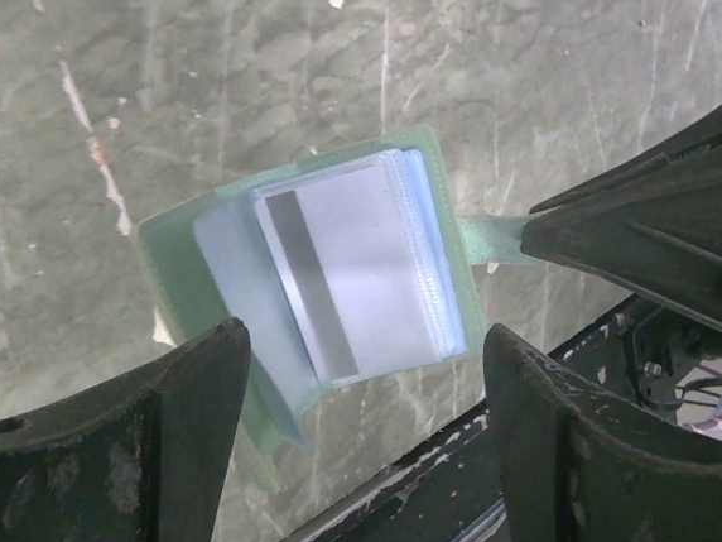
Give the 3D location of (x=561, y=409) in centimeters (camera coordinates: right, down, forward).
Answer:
(3.2, 2.2, 8.5)

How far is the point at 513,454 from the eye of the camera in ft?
0.367

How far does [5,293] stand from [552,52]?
11.90 inches

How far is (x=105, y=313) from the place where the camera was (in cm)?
20.7

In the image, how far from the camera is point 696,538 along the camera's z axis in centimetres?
5.2

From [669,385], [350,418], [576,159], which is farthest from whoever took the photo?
[669,385]

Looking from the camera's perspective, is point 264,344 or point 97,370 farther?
point 264,344

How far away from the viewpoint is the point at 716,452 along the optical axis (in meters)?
0.060

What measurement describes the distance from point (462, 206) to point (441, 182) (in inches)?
3.01

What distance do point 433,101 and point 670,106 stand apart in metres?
0.226

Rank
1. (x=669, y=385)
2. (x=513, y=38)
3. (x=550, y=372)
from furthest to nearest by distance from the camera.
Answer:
1. (x=669, y=385)
2. (x=513, y=38)
3. (x=550, y=372)

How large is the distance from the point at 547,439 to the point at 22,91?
19.7 cm

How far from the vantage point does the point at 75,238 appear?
0.200 metres

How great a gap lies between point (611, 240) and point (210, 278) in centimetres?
14.9

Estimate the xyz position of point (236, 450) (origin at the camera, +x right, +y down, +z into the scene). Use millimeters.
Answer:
(-54, 78, 239)

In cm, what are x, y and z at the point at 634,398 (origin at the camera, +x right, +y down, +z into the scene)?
(20.0, 9.4, 38.9)

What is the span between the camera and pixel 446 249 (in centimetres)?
22.4

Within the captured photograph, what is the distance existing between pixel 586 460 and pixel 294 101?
0.202 m

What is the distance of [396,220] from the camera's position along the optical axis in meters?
0.218

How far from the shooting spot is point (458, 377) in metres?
0.302

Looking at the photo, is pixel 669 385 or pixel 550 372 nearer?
pixel 550 372

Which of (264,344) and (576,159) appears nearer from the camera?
(264,344)

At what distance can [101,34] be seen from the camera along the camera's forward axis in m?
0.198
